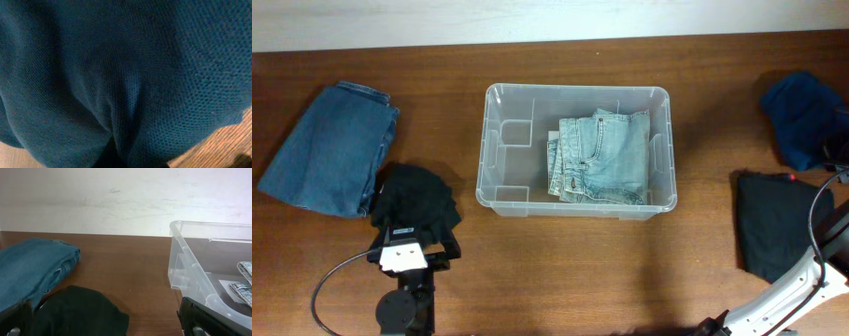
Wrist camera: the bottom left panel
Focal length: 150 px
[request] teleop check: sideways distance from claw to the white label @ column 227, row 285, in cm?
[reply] Right 28.1cm
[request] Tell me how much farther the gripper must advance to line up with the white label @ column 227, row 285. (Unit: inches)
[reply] 8.4in
